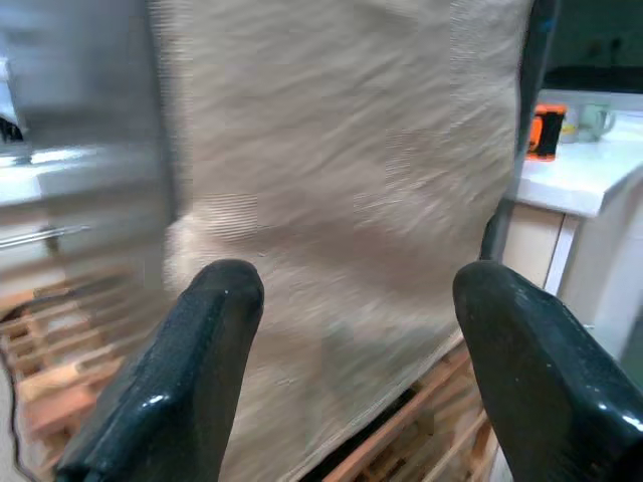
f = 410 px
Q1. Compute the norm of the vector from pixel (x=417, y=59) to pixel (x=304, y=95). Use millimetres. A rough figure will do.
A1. around 76 mm

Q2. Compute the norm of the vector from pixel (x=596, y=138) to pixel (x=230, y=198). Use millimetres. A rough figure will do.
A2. around 798 mm

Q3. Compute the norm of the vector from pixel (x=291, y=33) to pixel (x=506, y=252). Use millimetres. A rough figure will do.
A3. around 509 mm

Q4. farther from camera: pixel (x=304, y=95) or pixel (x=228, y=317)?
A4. pixel (x=304, y=95)

